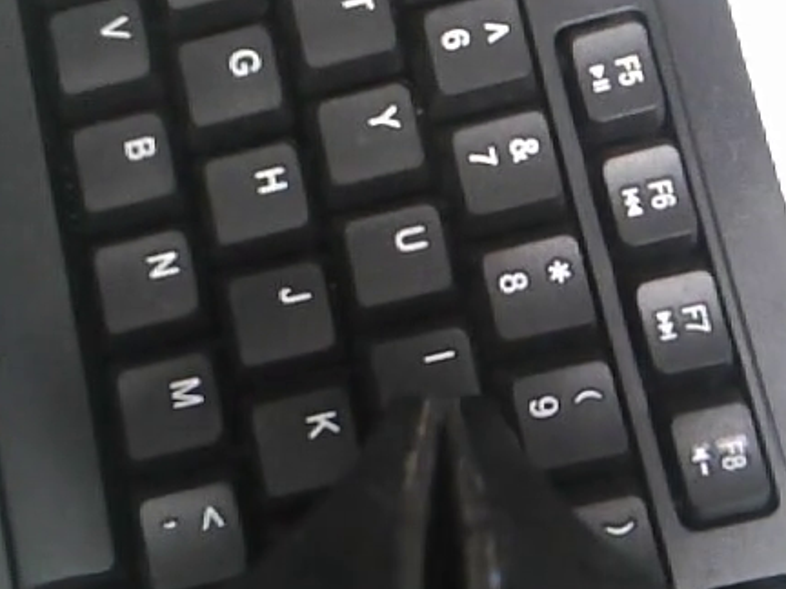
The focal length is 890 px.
Operator: Report the horizontal and vertical correction that brings the gripper in line with the keyboard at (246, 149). Report lengths in cm. Roughly is fine.
Robot: I'd say 3cm left and 4cm up.
Operator: Is the gripper going to be short of the keyboard even after moving 6cm in the direction it points?
Robot: No.
